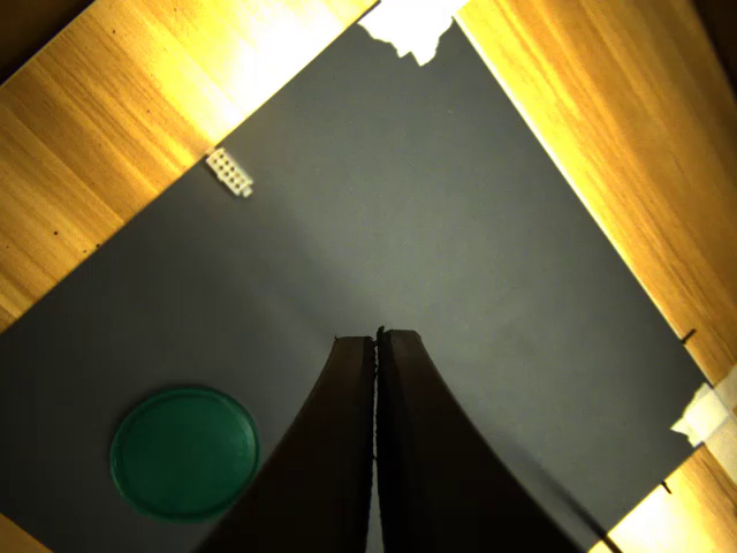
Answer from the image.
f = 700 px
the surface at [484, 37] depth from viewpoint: 0.369 meters
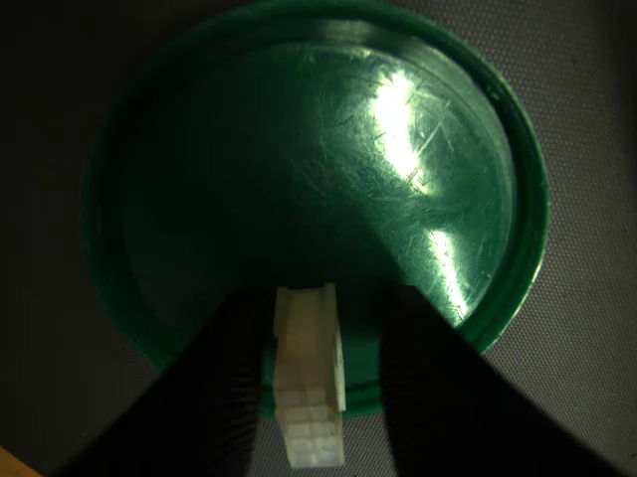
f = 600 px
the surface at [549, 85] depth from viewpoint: 0.126 meters
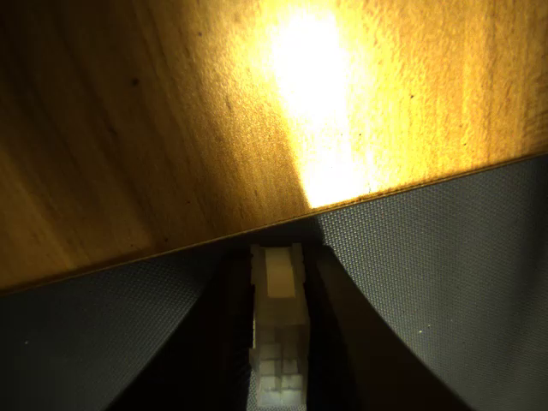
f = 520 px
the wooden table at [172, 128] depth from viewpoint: 0.102 meters
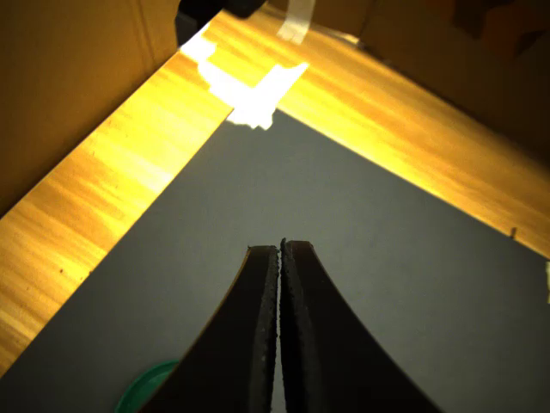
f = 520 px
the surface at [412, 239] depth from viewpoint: 0.411 meters
